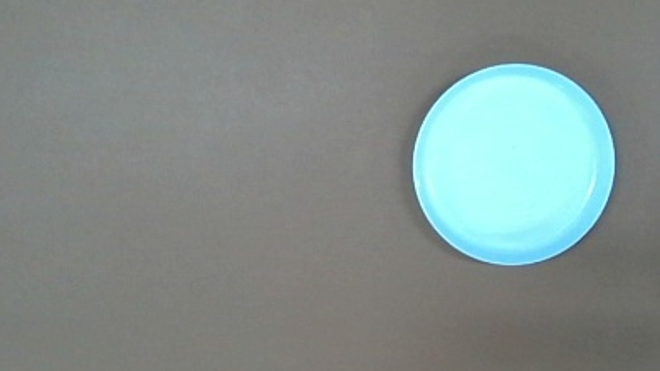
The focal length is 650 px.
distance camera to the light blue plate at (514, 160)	61.7 centimeters
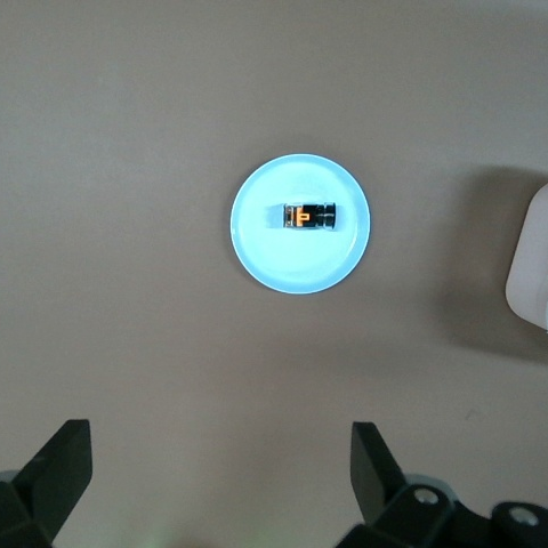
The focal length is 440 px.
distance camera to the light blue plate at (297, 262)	61.3 centimeters
